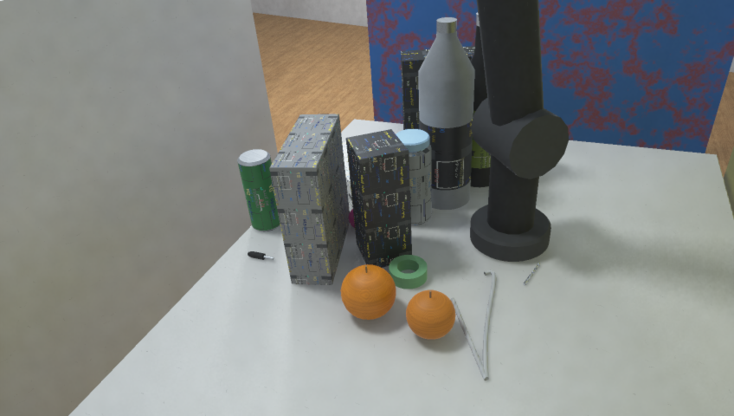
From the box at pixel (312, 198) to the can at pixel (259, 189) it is 7.5 inches.
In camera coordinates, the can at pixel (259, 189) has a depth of 34.6 inches.
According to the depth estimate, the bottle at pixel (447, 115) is 33.5 inches from the camera.
